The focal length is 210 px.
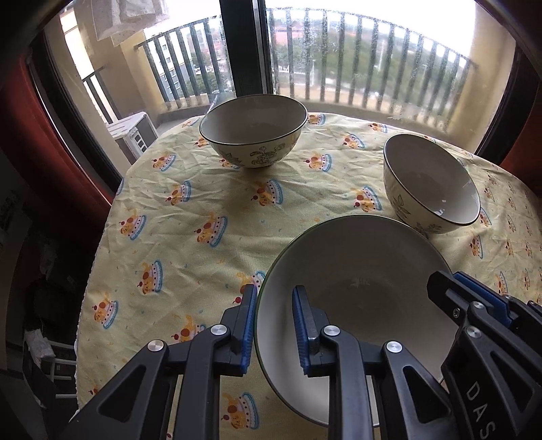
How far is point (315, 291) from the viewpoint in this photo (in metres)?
0.134

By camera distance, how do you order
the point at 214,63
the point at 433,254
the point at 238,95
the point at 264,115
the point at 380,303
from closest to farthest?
the point at 433,254
the point at 380,303
the point at 264,115
the point at 238,95
the point at 214,63

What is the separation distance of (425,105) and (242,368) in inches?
26.60

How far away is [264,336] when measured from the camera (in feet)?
0.325

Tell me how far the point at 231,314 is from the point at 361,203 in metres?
0.195

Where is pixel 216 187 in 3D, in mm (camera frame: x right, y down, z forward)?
(-70, -63, 250)

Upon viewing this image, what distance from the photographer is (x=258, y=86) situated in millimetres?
400

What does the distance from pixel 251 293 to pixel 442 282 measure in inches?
4.33

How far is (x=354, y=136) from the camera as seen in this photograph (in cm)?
28.8

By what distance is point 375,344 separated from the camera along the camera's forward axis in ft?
0.402

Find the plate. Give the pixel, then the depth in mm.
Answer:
(356, 270), 136 mm

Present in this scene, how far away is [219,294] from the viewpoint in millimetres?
185

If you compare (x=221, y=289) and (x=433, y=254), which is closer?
(x=433, y=254)

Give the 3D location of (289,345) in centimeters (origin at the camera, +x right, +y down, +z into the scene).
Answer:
(1.0, 6.3, 11.0)

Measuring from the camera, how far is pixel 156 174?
268 mm

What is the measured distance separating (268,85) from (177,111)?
2.008m

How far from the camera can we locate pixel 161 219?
23.3 cm

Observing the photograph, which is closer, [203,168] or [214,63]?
[203,168]
